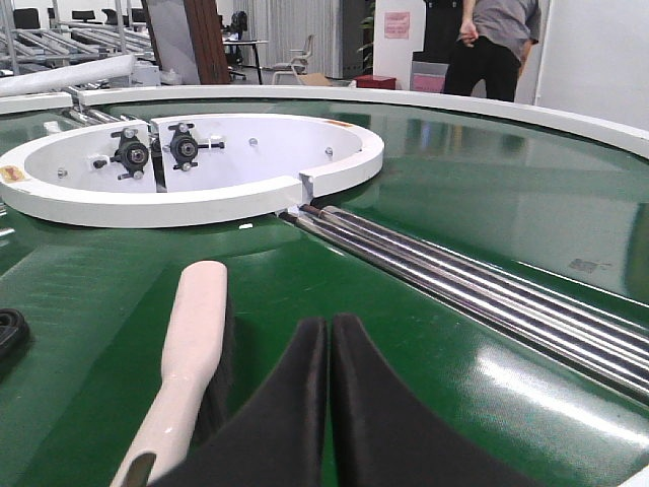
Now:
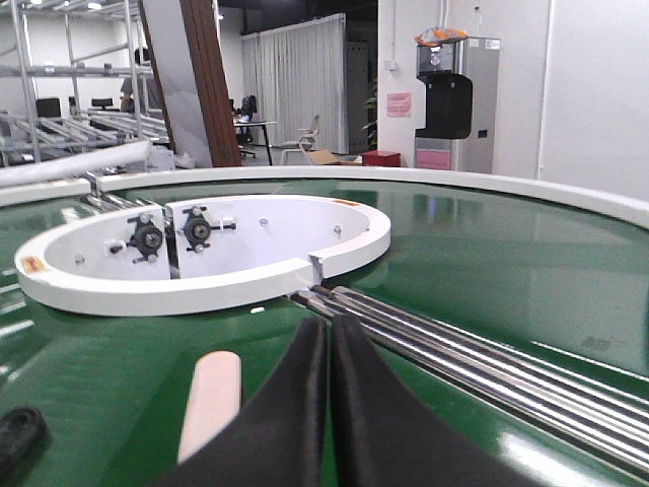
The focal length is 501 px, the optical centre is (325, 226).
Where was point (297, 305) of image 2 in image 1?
[286, 223]
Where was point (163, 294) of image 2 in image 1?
[149, 207]
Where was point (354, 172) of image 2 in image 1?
[347, 94]
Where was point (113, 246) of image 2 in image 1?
[96, 160]
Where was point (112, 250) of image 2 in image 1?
[95, 164]
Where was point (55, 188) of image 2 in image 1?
[35, 100]
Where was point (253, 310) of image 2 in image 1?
[240, 226]
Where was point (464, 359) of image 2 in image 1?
[451, 277]
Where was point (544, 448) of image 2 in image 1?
[523, 359]
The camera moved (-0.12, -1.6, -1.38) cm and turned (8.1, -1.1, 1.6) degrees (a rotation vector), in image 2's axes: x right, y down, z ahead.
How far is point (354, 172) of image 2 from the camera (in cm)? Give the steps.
Same point in image 1: (347, 94)
Lens distortion: small
Without the rotation = (347, 94) rotated by (-8.1, 1.1, -1.6) degrees = (353, 167)
Disparity in y = 167 - 172 = -5 px, too small to triangulate
Depth ≈ 168.8 cm
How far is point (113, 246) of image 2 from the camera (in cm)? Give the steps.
Same point in image 1: (96, 160)
Lens distortion: small
Without the rotation = (96, 160) rotated by (-8.1, 1.1, -1.6) degrees = (108, 238)
Disparity in y = 238 - 246 = -8 px, too small to triangulate
Depth ≈ 100.5 cm
